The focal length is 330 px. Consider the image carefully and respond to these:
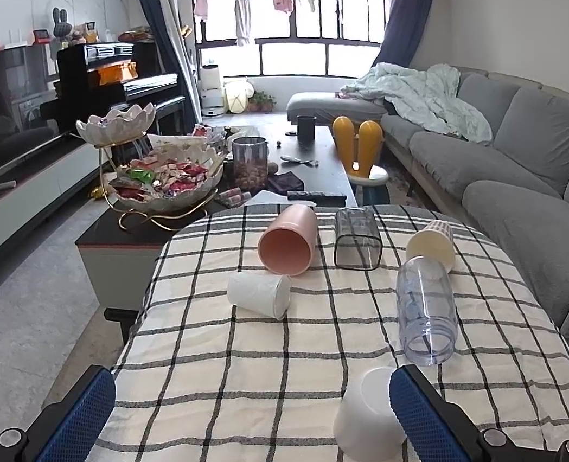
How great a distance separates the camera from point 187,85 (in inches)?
121.03

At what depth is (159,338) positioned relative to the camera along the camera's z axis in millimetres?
345

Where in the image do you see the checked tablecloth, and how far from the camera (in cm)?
[245,393], 28.8 cm

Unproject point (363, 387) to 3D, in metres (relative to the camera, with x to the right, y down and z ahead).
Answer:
(0.062, 0.116, 0.227)

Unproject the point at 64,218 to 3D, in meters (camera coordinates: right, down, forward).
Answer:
(-1.342, -0.118, 1.739)

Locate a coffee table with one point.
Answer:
(202,209)

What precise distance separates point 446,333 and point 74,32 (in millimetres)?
2856

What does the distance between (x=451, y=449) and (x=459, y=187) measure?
135.1cm

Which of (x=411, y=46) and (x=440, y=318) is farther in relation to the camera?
(x=411, y=46)

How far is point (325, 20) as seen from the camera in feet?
12.646

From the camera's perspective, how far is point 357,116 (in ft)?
7.838

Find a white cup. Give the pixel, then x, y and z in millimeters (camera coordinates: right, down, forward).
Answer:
(368,423), at (65, 138, 209)

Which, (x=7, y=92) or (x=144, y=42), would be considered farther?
(x=144, y=42)

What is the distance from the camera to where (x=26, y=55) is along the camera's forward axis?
143.3 cm

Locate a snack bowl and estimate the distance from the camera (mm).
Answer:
[170,179], 764 mm

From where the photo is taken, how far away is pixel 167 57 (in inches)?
117.33

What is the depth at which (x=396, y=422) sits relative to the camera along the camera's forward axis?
20.2 centimetres

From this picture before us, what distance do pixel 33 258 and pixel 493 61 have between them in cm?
341.8

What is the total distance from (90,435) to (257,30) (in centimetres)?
477.7

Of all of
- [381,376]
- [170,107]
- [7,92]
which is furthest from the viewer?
[170,107]

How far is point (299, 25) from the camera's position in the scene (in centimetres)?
390.8
